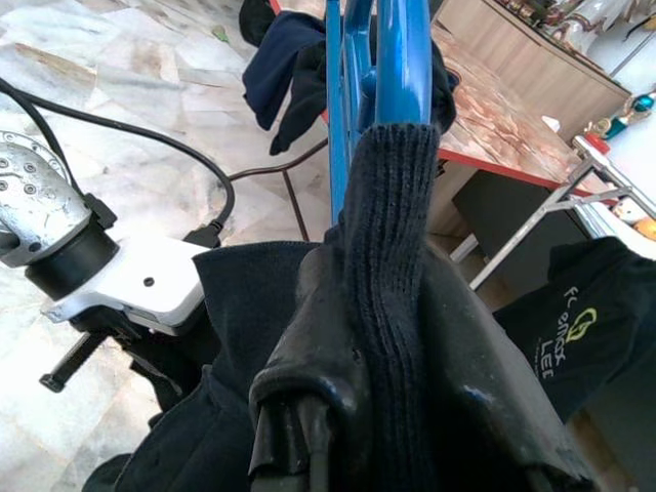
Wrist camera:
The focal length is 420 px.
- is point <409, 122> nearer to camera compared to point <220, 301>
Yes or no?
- yes
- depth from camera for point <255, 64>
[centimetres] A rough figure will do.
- 82 cm
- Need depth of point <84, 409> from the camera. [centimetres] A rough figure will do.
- 84 cm
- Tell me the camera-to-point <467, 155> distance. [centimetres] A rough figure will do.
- 71 cm
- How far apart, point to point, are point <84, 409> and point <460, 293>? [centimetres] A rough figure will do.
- 99 cm
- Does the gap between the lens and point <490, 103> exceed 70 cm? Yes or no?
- yes
